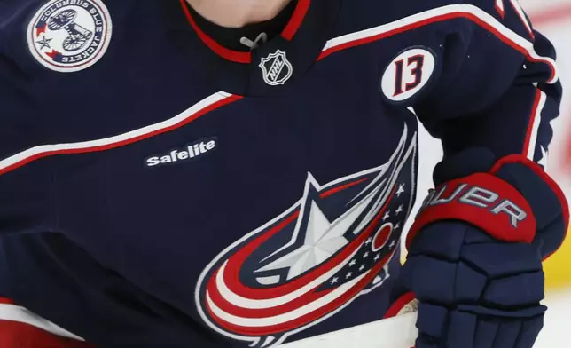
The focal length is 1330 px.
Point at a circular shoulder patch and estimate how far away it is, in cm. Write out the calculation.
Position in the image: (408, 74)
Edge pixels: (385, 96), (431, 51)
Size in the image = sqrt((431 - 385)**2 + (96 - 51)**2) = 64 px
Real size ~ 8.8 cm
Distance = focal length * real size / size in the image = 1330 * 8.8 / 64 = 182.9 cm
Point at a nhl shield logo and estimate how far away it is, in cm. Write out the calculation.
Position in the image: (276, 68)
Edge pixels: (274, 85), (277, 50)
Size in the image = sqrt((277 - 274)**2 + (85 - 50)**2) = 35 px
Real size ~ 4.6 cm
Distance = focal length * real size / size in the image = 1330 * 4.6 / 35 = 174.8 cm
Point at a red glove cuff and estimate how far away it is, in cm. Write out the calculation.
Position in the image: (480, 208)
Edge pixels: (423, 202), (532, 214)
Size in the image = sqrt((532 - 423)**2 + (214 - 202)**2) = 110 px
Real size ~ 15.5 cm
Distance = focal length * real size / size in the image = 1330 * 15.5 / 110 = 187.4 cm
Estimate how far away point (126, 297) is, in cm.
200.4
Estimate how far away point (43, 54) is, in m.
1.635
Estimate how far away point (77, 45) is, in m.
1.644
